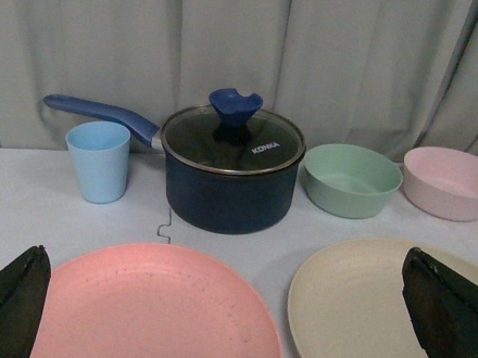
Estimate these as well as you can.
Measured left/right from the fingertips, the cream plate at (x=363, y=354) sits 0.147m to the right.
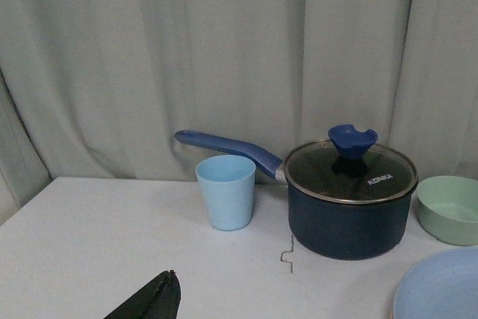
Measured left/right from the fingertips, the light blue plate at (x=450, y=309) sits 0.149m to the right.
